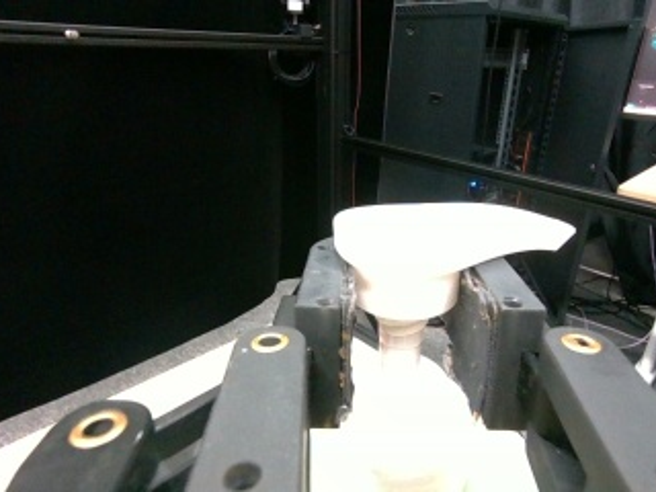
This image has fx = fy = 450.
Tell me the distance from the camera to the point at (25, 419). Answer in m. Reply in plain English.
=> The point at (25, 419) lies at roughly 1.19 m from the camera.
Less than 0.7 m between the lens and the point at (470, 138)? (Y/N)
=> N
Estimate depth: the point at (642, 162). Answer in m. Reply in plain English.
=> The distance between the camera and the point at (642, 162) comes out to 1.60 m.
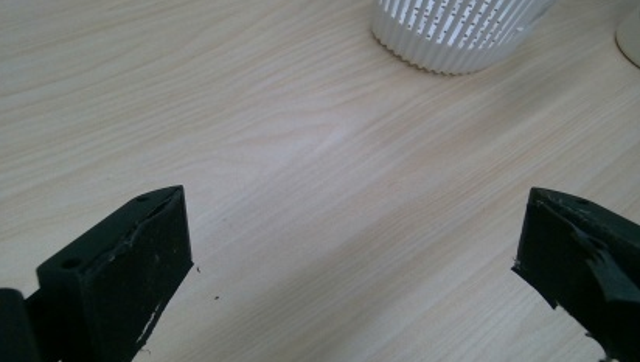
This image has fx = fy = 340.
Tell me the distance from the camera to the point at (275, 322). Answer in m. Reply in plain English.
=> The point at (275, 322) lies at roughly 0.18 m from the camera.
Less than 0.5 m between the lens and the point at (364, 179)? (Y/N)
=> Y
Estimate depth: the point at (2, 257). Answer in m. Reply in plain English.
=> The distance between the camera and the point at (2, 257) comes out to 0.18 m.
